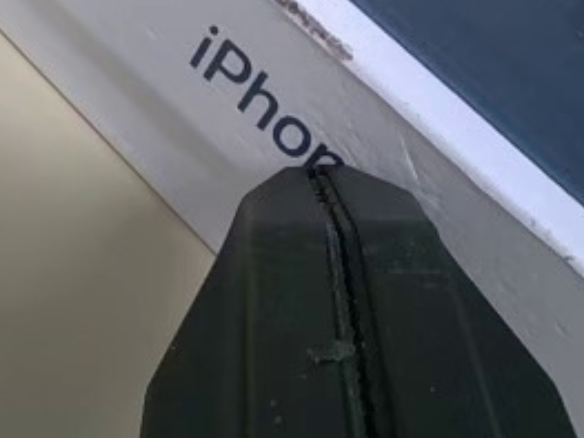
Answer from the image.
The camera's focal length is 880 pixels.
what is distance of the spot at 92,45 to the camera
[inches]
4.6 in

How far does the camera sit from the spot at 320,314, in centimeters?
6.8 cm

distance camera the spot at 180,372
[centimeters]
6.6 cm

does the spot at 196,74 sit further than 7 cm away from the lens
yes

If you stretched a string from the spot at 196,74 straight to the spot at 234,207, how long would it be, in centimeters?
2.0 cm

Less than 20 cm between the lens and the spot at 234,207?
yes

